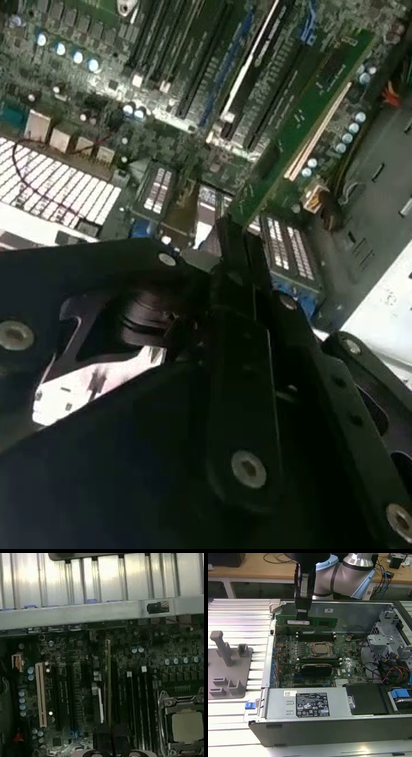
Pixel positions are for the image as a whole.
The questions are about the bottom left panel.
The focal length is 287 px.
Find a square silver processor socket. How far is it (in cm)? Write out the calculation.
Position in the image: (184, 724)
Edge pixels: (187, 709), (187, 743)
Apparent size = 743 - 709 = 34 px
True size ~ 4.7 cm
Distance = focal length * true size / apparent size = 287 * 4.7 / 34 = 39.7 cm
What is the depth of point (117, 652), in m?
0.401
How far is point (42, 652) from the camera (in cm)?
38.9
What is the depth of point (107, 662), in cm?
39.7
